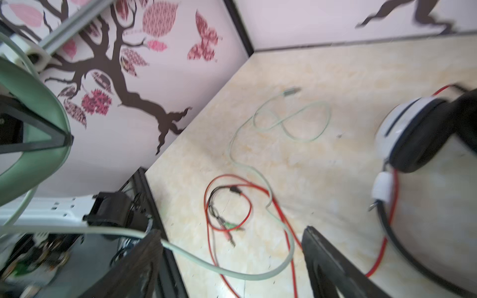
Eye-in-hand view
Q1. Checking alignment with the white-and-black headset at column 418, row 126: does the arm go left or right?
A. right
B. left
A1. A. right

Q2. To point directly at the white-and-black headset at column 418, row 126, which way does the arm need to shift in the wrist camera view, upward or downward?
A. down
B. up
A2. B. up

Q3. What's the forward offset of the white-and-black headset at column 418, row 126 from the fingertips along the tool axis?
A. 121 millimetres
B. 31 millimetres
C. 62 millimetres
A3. A. 121 millimetres

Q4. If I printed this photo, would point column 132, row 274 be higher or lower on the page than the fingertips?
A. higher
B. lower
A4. B. lower

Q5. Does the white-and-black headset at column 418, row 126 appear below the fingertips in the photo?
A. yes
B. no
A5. B. no

